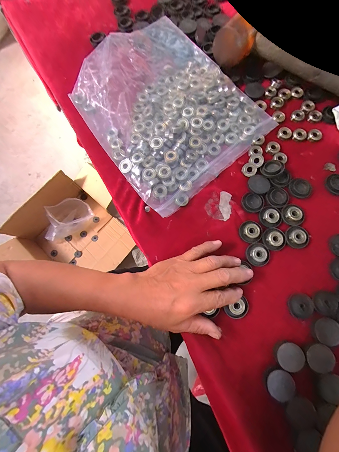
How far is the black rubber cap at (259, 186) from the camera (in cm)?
30.1
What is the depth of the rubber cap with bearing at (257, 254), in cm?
28.0
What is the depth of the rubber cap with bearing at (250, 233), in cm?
28.6
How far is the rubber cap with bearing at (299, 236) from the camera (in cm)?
28.5
